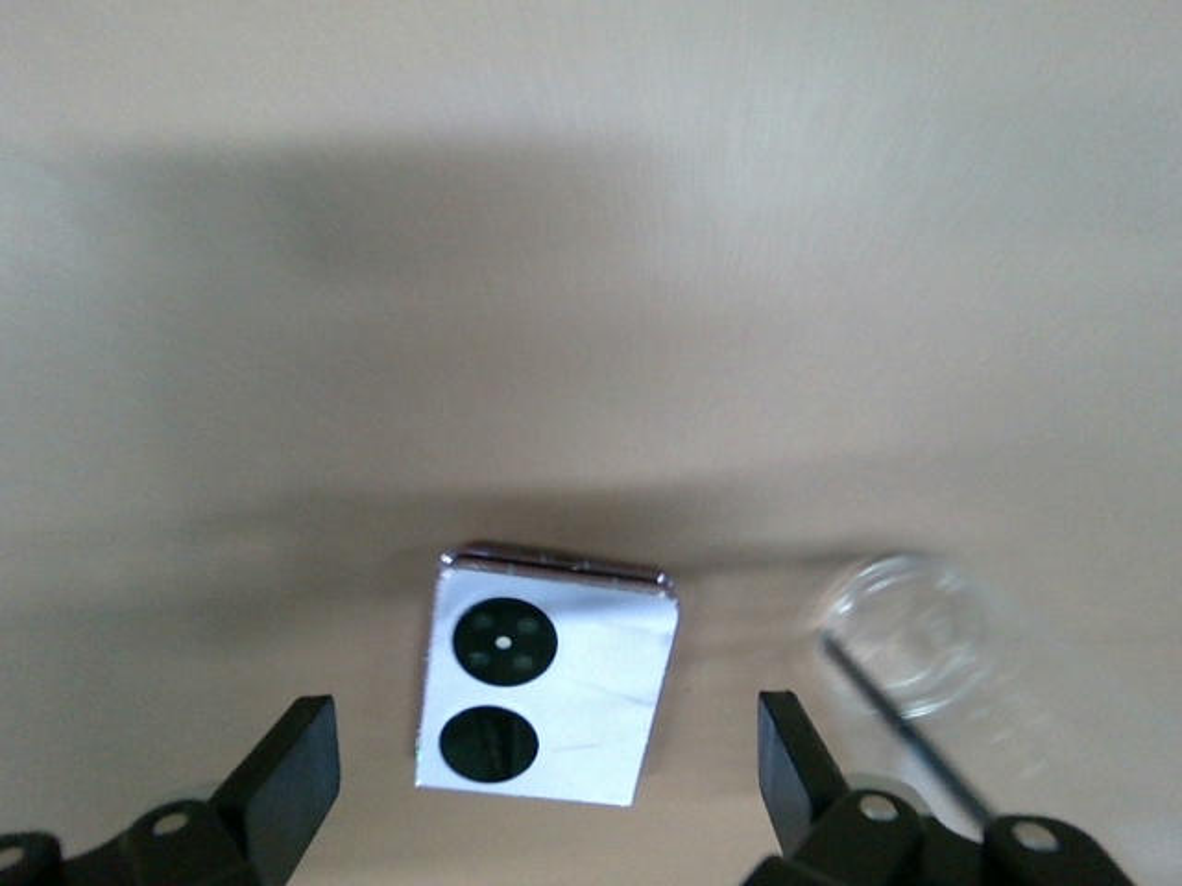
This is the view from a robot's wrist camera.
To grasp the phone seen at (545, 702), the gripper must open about 7.8 centimeters.
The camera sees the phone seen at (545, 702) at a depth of 23.8 centimeters.
